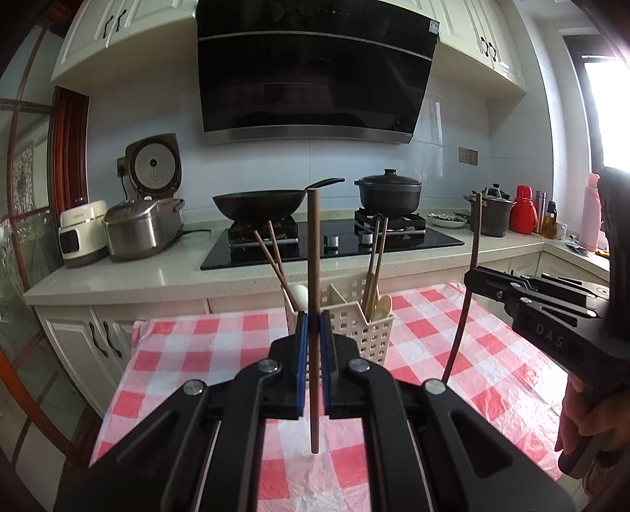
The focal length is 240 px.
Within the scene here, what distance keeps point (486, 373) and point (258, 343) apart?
1.420 ft

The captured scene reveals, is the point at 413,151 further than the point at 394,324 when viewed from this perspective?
Yes

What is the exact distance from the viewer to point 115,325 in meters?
0.497

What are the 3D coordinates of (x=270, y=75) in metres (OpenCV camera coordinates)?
(-0.155, -0.662, 0.681)

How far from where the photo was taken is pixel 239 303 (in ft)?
1.781

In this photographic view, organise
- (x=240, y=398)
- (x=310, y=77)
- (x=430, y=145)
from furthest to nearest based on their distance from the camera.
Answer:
(x=430, y=145) → (x=310, y=77) → (x=240, y=398)

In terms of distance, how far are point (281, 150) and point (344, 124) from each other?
0.296 meters

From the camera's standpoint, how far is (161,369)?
35.2 cm

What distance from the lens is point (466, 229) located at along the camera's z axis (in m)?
0.909

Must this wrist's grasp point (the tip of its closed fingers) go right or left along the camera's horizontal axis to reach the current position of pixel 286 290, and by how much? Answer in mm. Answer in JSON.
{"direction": "left", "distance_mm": 39}

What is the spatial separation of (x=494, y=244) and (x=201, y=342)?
95.1 centimetres

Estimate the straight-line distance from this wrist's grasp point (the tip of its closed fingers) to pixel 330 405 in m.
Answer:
0.066

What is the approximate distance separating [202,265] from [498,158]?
1.720 meters

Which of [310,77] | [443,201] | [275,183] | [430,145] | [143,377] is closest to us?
[143,377]

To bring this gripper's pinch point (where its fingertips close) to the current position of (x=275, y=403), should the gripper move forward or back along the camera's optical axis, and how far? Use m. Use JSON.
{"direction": "back", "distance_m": 0.065}

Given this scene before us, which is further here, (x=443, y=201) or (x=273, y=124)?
(x=443, y=201)

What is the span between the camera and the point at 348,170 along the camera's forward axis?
1079mm

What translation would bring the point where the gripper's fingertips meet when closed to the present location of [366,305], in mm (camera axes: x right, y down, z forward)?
(83, 38, 241)

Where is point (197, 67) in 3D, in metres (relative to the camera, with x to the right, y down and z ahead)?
(-0.535, -0.879, 0.753)

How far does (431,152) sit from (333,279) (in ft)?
3.785

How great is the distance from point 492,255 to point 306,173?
0.831 m

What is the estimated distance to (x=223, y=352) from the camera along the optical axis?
1.362 feet

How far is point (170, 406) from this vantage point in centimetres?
5.4

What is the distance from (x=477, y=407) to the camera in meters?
0.254

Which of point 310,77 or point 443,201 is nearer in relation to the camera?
point 310,77

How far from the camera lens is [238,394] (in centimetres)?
6.3

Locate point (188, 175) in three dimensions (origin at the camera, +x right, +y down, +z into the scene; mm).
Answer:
(-559, -375, 934)
